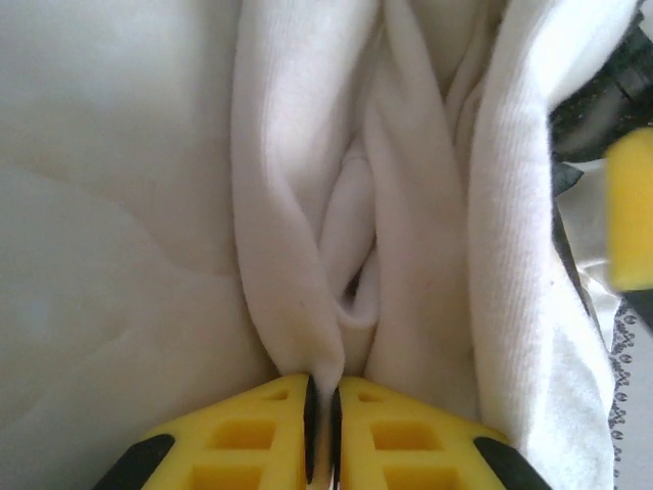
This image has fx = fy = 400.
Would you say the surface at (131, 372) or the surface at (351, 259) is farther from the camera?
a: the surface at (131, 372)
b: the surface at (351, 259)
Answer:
b
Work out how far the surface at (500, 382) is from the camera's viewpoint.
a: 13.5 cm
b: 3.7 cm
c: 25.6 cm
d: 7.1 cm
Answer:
d
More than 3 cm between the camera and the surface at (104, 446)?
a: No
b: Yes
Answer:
b
